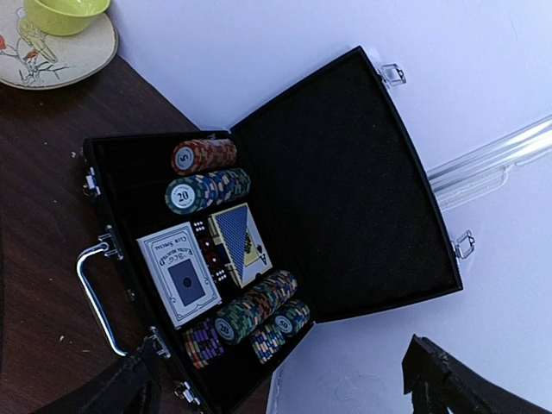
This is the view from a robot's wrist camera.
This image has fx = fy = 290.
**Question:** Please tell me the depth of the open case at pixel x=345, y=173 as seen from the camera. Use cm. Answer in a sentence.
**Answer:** The distance between the lens and the open case at pixel x=345, y=173 is 33.5 cm.

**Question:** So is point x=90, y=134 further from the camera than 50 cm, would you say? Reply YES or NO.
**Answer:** NO.

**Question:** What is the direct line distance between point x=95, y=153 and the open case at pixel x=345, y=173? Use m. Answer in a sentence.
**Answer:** The segment joining point x=95, y=153 and the open case at pixel x=345, y=173 has a length of 0.267 m.

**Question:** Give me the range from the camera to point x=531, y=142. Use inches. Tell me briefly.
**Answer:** From the lens, point x=531, y=142 is about 12.2 in away.

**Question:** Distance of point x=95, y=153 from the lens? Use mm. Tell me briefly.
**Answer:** The distance between the lens and point x=95, y=153 is 227 mm.

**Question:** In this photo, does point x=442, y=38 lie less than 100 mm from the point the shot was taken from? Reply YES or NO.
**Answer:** NO.

